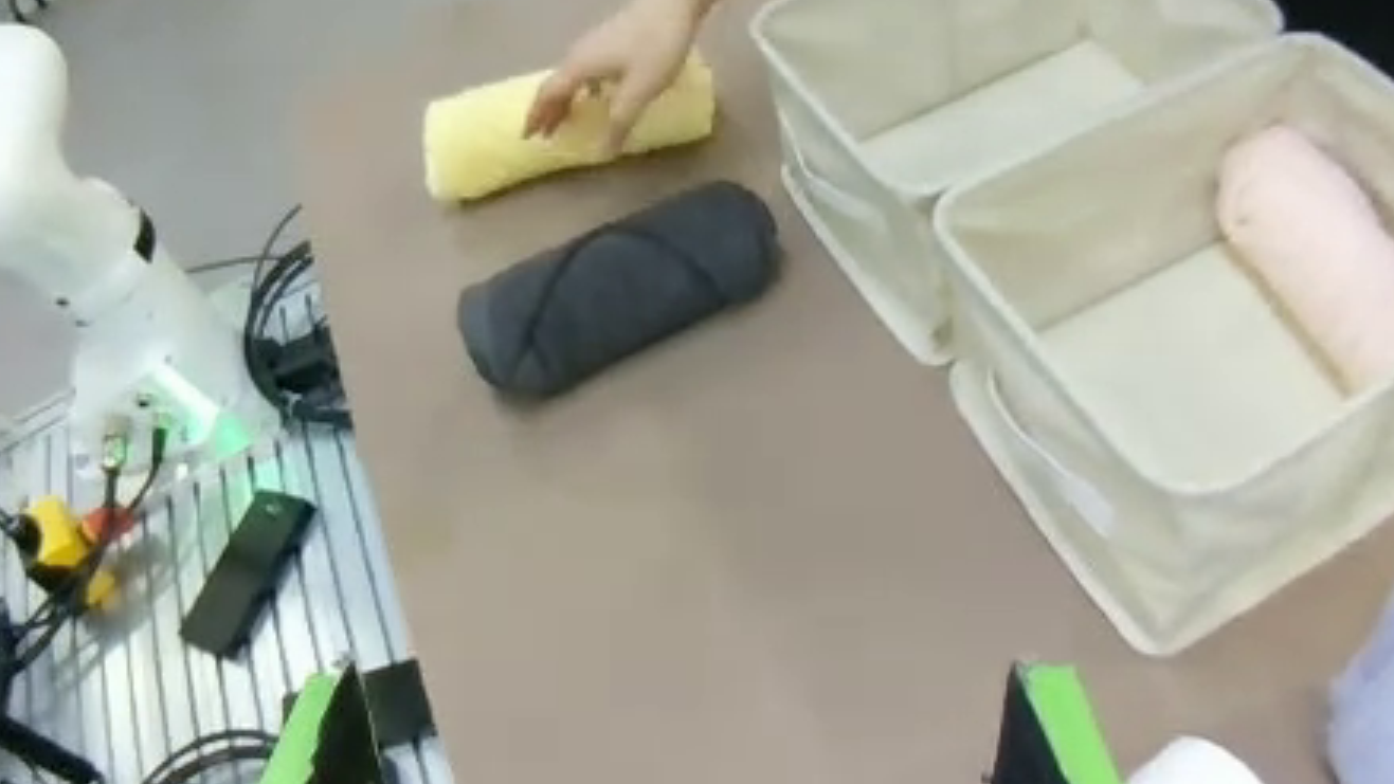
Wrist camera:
Of the yellow towel and the grey roll, the camera is closer to the grey roll.
The overall length of the grey roll works out to 20.8cm.
To fit around the grey roll, the fingers should spread 7.8cm.
The real-world distance between the yellow towel at <481, 157> and the grey roll at <608, 293> is approximately 21.1cm.
